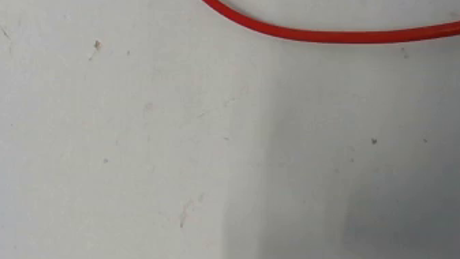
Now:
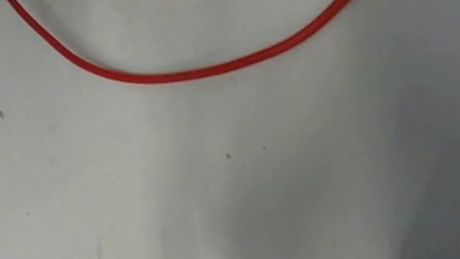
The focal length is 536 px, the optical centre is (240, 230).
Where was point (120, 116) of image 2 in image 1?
[245, 71]
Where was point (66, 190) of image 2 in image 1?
[157, 143]
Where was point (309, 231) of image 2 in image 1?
out of view
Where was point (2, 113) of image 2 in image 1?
[98, 44]
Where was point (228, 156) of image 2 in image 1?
[375, 141]
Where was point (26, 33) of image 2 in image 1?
out of view
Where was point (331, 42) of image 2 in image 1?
out of view
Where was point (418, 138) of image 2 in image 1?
out of view
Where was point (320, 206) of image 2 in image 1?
out of view
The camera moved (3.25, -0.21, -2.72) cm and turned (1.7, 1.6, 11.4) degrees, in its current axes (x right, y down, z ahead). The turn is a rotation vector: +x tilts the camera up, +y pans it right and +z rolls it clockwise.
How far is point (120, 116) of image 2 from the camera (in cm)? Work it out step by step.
Match in image 1: (245, 71)
Lens distortion: small
Without the rotation = (245, 71) rotated by (-1.7, -1.6, -11.4) degrees = (200, 92)
Parallax in x = 200 − 120 = 80 px
Pixels from centre = 200 − 240 = -40 px
Depth = (focal length × move right − pixels from centre × move ahead) / parallax = (536 × 3.25 − (-40) × (-2.72)) / 80 = (1742 − 108.8) / 80 = 1633.2 / 80 = 20.4 cm
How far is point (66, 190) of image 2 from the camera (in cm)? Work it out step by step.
Match in image 1: (157, 143)
Lens distortion: small
Without the rotation = (157, 143) rotated by (-1.7, -1.6, -11.4) degrees = (128, 178)
Parallax in x = 128 − 66 = 62 px
Pixels from centre = 128 − 240 = -112 px
Depth = (focal length × move right − pixels from centre × move ahead) / parallax = (536 × 3.25 − (-112) × (-2.72)) / 62 = (1742 − 304.64) / 62 = 1437.36 / 62 = 23.2 cm
